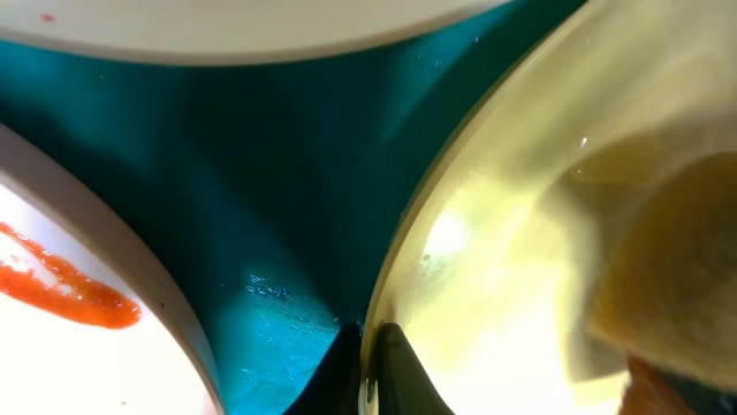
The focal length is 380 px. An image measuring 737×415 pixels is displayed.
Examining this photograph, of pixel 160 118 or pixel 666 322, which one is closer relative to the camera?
pixel 160 118

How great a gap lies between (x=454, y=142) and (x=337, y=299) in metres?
0.047

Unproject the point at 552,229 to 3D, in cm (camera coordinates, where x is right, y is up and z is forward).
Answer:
(4.6, -0.5, 9.4)

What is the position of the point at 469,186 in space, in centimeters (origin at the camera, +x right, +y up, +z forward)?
(2.2, 0.5, 8.5)

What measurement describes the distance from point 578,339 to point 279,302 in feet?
0.292

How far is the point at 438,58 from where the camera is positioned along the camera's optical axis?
73 millimetres

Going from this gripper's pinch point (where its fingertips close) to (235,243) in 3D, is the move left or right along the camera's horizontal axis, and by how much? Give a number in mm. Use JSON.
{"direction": "left", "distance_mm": 30}

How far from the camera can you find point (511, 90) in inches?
3.04

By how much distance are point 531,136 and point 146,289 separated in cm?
9.0

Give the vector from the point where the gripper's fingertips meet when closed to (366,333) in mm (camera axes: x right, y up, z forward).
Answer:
(0, 2, 0)

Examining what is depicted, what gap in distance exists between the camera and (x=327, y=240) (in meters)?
0.087

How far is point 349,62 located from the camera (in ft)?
0.231

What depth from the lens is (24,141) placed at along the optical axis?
66 mm

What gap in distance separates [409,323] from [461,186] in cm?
4.0

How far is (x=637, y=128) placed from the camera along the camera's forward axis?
3.36 inches

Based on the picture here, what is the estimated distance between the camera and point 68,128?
69mm

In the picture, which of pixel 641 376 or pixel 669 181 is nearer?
pixel 669 181

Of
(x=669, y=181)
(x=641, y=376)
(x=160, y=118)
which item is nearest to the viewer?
(x=160, y=118)

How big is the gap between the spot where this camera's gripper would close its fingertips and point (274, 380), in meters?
0.032

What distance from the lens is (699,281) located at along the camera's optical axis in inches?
4.03

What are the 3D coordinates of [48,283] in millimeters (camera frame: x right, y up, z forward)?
(-67, -15, 77)

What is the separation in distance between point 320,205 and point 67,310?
0.060 metres

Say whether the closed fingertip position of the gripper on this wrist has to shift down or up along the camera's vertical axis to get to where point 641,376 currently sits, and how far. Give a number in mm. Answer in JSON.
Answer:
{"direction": "down", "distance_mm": 22}

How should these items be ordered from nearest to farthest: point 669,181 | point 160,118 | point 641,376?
point 160,118 → point 669,181 → point 641,376

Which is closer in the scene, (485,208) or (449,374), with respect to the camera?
(485,208)

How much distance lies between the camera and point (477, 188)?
0.280 feet

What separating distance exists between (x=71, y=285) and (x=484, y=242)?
92mm
